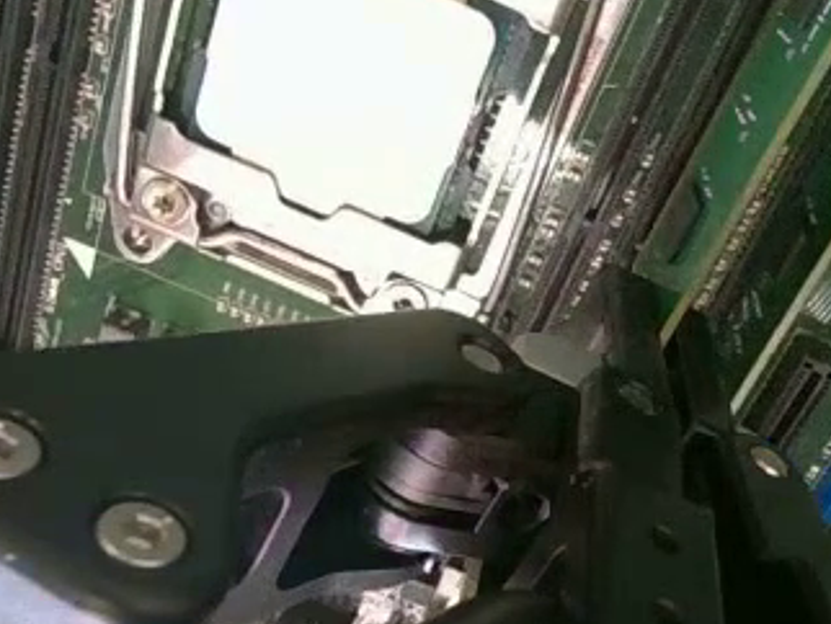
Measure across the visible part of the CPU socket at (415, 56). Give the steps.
Real size ≈ 7.4 cm
Edge pixels: (149, 13), (589, 85)
Size in the image = √((589 - 149)² + (85 - 13)²) = 446 px
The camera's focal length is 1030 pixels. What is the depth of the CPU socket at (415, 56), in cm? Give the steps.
Depth = focal length · real size / size in the image = 1030 · 7.4 / 446 = 17.1 cm
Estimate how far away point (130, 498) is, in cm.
7.6
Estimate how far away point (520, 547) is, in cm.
11.7
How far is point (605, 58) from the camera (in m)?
0.166
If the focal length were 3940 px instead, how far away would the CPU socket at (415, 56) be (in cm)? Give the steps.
Depth = focal length · real size / size in the image = 3940 · 7.4 / 446 = 65.4 cm
